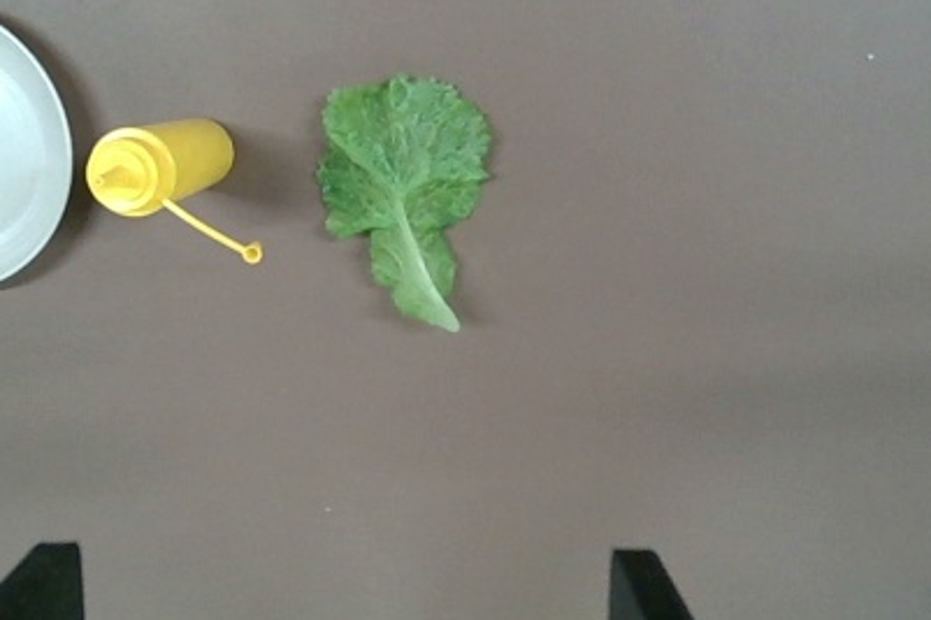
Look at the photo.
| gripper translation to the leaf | 0.006 m right / 0.054 m up / 0.435 m forward |
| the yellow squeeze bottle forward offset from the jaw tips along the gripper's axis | 0.317 m |
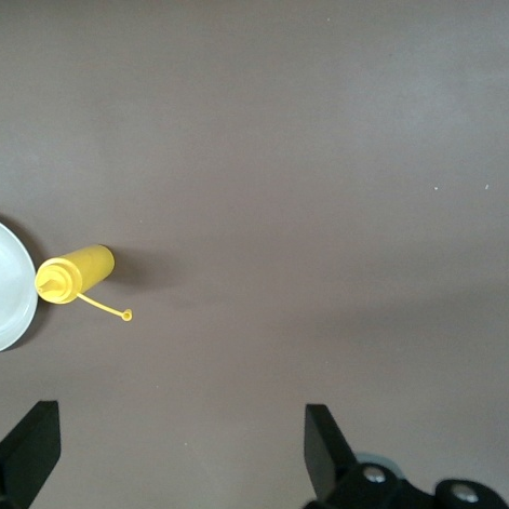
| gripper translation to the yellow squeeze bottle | 0.135 m left / 0.015 m up / 0.258 m forward |
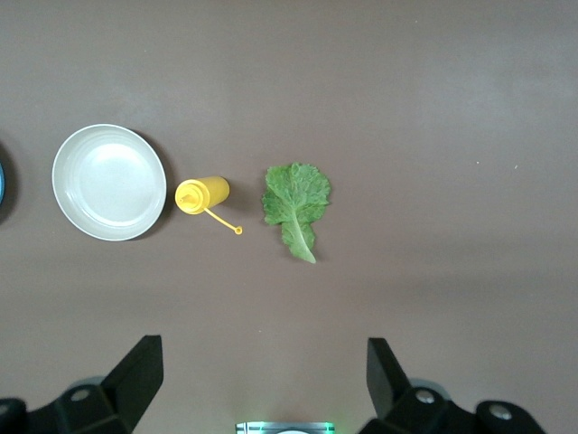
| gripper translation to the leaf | 0.022 m right / 0.036 m up / 0.431 m forward |
